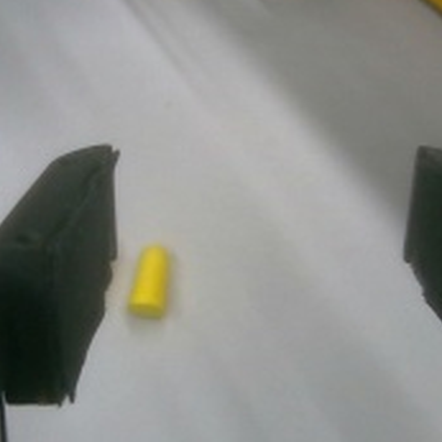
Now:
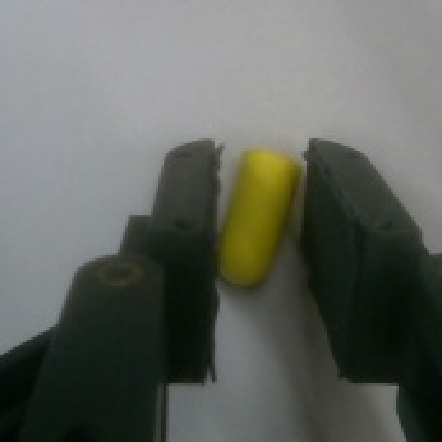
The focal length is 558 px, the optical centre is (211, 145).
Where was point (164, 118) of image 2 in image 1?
hidden
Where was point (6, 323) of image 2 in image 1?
out of view
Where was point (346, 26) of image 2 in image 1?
[147, 176]
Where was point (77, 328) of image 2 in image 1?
on the gripper
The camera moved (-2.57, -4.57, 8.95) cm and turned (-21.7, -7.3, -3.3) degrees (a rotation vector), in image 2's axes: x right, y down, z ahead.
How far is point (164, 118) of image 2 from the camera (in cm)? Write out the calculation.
In image 1: hidden, so can't triangulate
Depth by eye ≈ 12.2 cm
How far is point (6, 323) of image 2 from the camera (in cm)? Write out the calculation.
In image 1: out of view, so can't triangulate
Depth by eye ≈ 11.4 cm
